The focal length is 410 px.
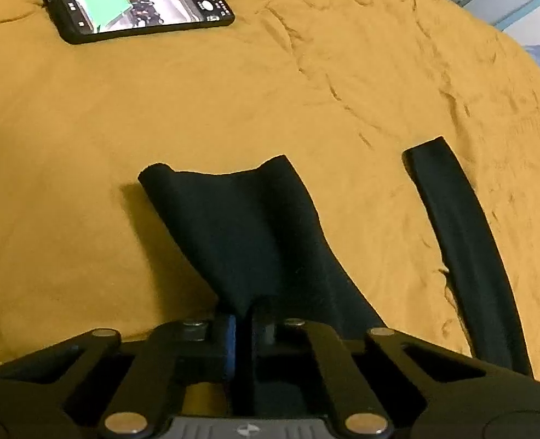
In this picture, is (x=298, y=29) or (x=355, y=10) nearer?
(x=298, y=29)

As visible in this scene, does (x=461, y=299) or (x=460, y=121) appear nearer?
(x=461, y=299)

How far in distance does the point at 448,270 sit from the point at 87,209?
34.7 centimetres

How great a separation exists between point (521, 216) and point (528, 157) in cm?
29.4

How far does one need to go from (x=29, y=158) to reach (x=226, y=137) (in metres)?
0.12

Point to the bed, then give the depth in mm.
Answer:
[25,169], 155 mm

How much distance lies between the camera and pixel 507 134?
2.446 ft

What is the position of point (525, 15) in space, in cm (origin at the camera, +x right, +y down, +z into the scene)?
(117.0, -90.1, 140.5)

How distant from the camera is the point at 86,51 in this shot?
0.20 m

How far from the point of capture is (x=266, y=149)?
27.6 cm

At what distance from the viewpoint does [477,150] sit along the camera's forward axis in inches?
22.19

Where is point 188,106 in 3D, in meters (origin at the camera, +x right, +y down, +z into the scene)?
(-0.049, -0.069, 0.238)

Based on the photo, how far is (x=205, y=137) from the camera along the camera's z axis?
0.24m

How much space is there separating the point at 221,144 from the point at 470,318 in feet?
1.01

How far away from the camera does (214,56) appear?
279 mm

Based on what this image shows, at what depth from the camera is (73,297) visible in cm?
15.3

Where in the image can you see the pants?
(245, 236)

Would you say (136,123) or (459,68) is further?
(459,68)

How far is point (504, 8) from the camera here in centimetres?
148.6
